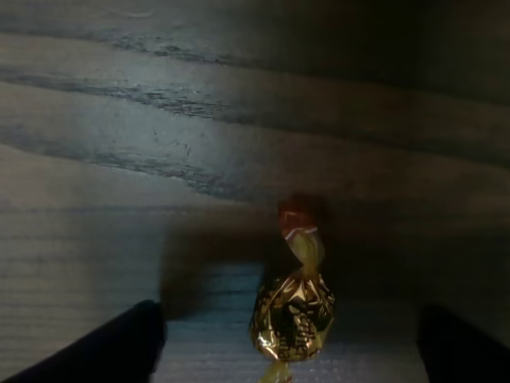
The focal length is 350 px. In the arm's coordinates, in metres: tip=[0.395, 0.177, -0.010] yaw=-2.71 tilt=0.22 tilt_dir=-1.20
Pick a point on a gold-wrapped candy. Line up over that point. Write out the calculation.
Gold-wrapped candy: pixel (293, 309)
Spot straight below the gripper: (297, 301)
Error right in the image ≈ 0.000 m
Error up in the image ≈ 0.004 m
Image right, in the arm's axes = (cos(yaw), sin(yaw)) = (cos(-2.71), sin(-2.71)) = (-0.908, -0.418)
Image up, in the arm's axes = (-sin(yaw), cos(yaw)) = (0.418, -0.908)
Move = error right * image right + error up * image up = 0.000 * (-0.908, -0.418) + 0.004 * (0.418, -0.908) = (0.002, -0.004) m
New position = tip + move = (0.395, 0.177) + (0.002, -0.004) = (0.397, 0.173) m
Length of the move = sqrt(0.002^2 + (-0.004)^2) = 0.004 m
Lined up before moving (within 0.02 m)? 0.004 < 0.02, so yes
